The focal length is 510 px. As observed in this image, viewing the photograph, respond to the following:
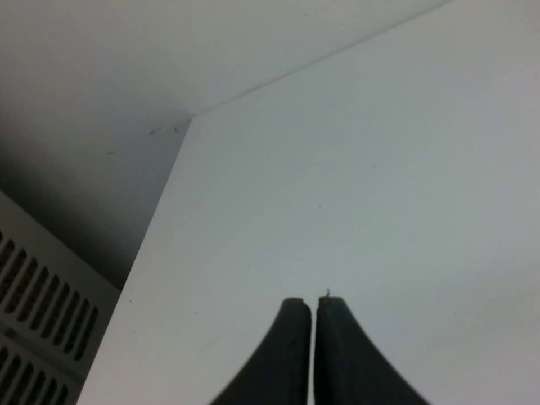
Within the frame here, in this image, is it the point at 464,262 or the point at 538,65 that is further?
the point at 538,65

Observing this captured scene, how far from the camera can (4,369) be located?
22.12 inches

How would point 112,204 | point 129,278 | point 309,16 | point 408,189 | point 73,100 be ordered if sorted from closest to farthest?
point 408,189 < point 129,278 < point 309,16 < point 73,100 < point 112,204

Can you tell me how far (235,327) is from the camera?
0.325 m

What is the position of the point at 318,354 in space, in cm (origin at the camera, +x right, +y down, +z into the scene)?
(1.0, 3.3, 10.9)

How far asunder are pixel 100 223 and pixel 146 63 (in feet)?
0.928

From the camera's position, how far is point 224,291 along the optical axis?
0.354 m

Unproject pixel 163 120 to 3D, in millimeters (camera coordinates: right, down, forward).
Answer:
(-129, -99, 628)

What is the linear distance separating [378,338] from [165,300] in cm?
17.4

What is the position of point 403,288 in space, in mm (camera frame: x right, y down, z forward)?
(76, 49, 285)

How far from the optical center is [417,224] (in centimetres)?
31.6

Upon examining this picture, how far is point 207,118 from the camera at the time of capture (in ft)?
1.929

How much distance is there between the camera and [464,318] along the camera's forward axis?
0.254 m

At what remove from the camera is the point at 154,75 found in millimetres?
586

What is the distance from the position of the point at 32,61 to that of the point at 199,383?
44.7 centimetres

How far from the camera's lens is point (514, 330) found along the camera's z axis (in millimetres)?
237

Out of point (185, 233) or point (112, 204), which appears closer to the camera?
point (185, 233)

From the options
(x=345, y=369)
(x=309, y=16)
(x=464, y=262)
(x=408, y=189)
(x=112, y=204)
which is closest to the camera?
(x=345, y=369)

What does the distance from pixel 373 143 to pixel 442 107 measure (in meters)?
0.060

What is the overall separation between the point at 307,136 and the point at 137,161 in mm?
302

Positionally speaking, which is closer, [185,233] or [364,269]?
[364,269]

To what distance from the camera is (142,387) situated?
0.325 m

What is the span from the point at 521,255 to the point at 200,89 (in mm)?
423
